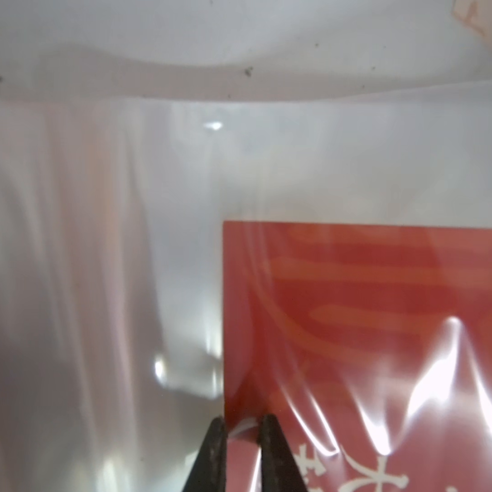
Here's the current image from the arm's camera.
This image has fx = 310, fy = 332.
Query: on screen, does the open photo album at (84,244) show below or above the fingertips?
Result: above
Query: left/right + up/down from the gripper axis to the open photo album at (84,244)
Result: 1.6 in left, then 2.3 in up
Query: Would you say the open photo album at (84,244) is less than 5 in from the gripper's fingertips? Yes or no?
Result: yes
